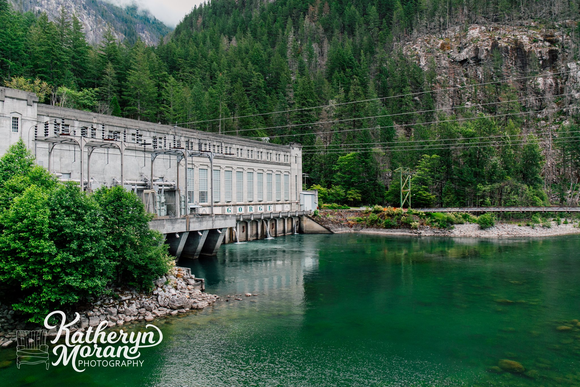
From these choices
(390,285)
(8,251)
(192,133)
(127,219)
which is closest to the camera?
(8,251)

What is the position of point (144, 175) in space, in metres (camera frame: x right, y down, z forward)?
(-16.22, -2.05, 45.28)

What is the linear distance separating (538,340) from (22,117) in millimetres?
39188

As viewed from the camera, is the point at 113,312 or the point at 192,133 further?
the point at 192,133

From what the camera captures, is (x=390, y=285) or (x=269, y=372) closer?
(x=269, y=372)

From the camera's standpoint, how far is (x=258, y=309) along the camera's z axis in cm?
2416

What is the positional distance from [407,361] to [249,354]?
685cm

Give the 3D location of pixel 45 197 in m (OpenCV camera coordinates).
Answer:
(-12.25, 0.20, 20.42)

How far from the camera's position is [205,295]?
26016 mm

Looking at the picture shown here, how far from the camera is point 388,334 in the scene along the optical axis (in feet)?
67.1

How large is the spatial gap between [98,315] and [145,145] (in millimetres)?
25415

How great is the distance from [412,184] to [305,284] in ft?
169

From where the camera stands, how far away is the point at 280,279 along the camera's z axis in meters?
32.0

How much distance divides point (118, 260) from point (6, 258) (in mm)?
5381

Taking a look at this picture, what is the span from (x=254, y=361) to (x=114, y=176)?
1213 inches

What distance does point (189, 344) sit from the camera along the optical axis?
62.3ft

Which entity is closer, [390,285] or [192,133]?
[390,285]

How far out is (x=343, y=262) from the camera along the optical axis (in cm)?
3922

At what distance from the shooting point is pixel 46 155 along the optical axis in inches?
1437

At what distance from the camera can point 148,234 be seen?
25.5 meters

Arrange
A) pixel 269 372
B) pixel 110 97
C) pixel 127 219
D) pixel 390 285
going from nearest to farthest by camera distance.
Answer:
pixel 269 372, pixel 127 219, pixel 390 285, pixel 110 97

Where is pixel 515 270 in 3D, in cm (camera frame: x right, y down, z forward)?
(1902, 645, 3438)

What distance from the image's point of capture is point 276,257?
137ft
